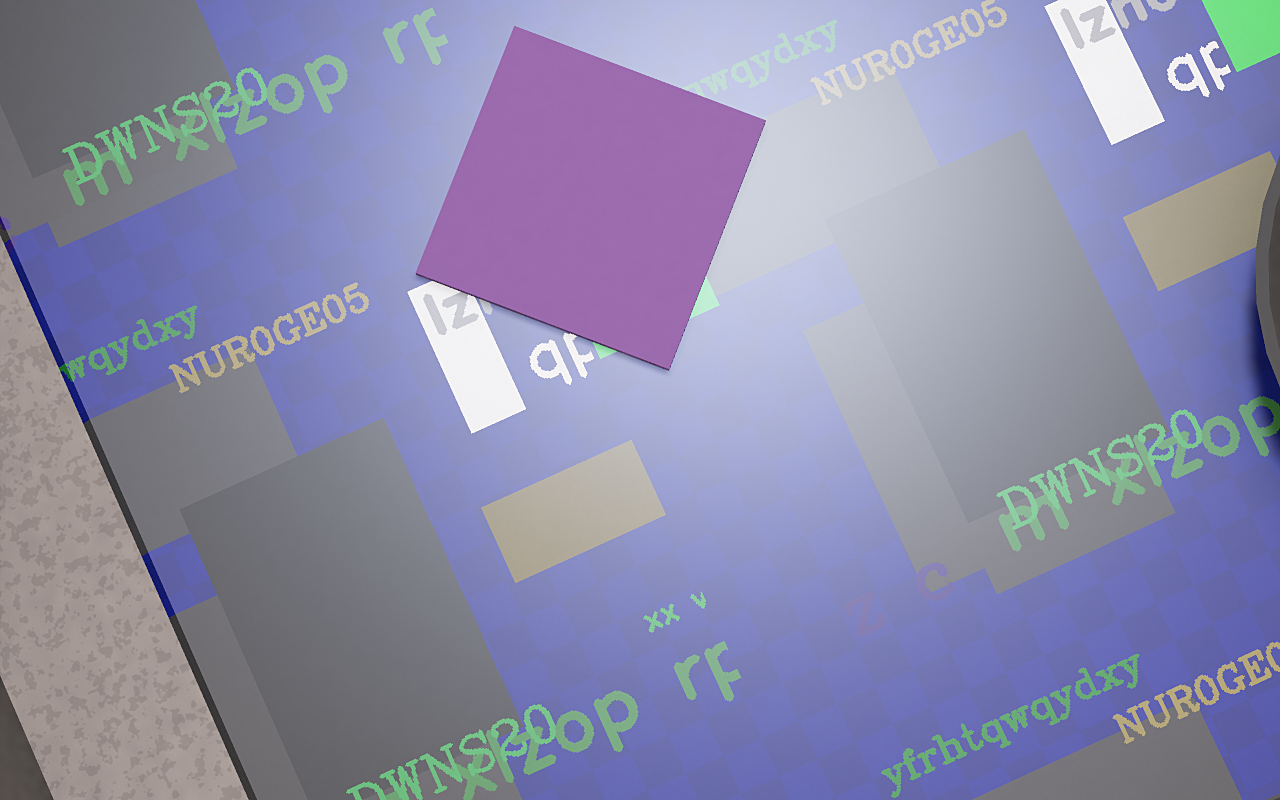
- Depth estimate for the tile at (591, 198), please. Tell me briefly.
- About 923mm from the camera.
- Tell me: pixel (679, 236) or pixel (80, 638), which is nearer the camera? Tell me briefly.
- pixel (679, 236)
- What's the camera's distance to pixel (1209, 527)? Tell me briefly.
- Estimated at 914mm.
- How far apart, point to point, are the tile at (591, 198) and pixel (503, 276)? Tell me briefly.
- approx 28mm
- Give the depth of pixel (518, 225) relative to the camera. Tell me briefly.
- Roughly 922mm from the viewpoint.
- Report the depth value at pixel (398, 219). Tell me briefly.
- It's about 925mm away.
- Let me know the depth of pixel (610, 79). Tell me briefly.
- 928mm or so.
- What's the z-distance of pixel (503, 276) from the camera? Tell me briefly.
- The camera is 920mm from pixel (503, 276).
